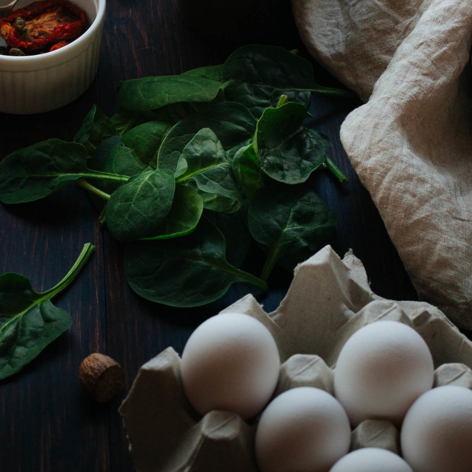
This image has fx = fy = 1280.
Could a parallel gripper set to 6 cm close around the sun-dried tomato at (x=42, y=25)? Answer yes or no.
Yes.
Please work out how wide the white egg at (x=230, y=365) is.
About 4 cm.
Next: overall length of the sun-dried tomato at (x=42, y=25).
About 5 cm.
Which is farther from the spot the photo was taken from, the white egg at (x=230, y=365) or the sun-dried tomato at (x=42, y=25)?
The sun-dried tomato.
